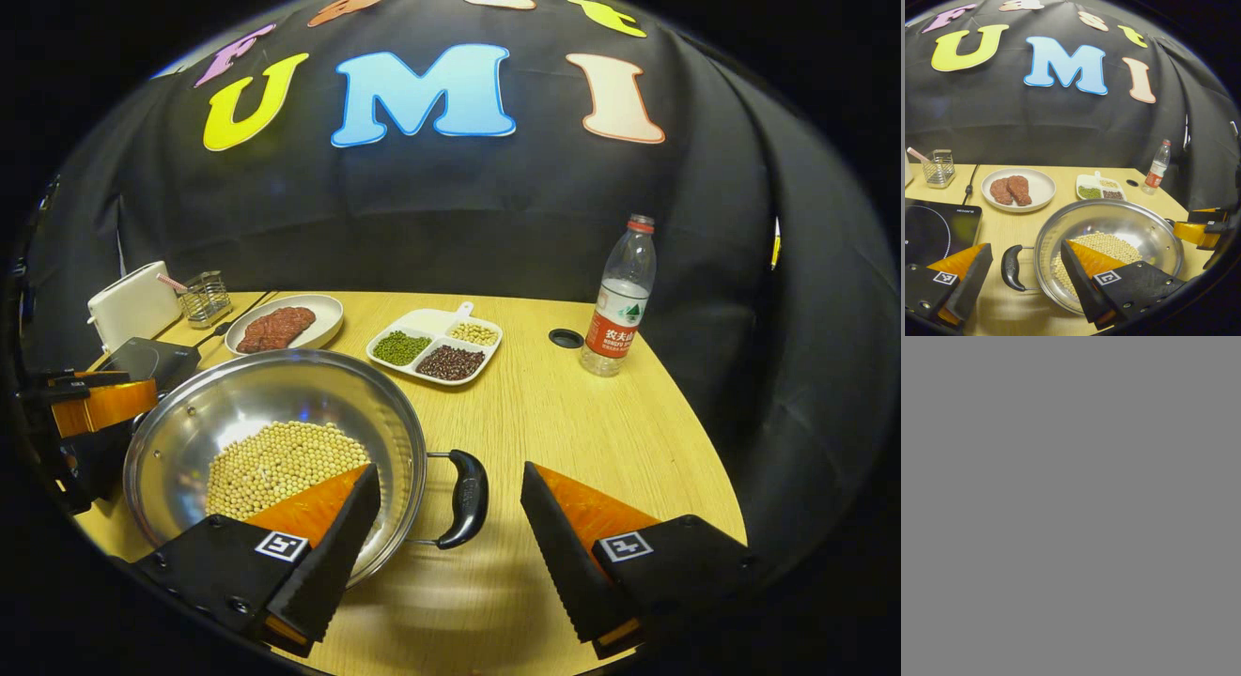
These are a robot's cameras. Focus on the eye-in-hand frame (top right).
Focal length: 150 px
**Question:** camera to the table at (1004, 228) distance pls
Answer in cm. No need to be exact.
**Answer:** 28 centimeters

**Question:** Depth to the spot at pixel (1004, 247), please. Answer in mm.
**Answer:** 231 millimeters

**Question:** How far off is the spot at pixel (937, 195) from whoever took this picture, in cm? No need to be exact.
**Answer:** 30 centimeters

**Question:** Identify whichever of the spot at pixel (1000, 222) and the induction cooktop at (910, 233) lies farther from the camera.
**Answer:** the spot at pixel (1000, 222)

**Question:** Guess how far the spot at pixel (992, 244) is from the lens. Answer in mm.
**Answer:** 228 millimeters

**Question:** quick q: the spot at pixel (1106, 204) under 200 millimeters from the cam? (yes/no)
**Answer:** no

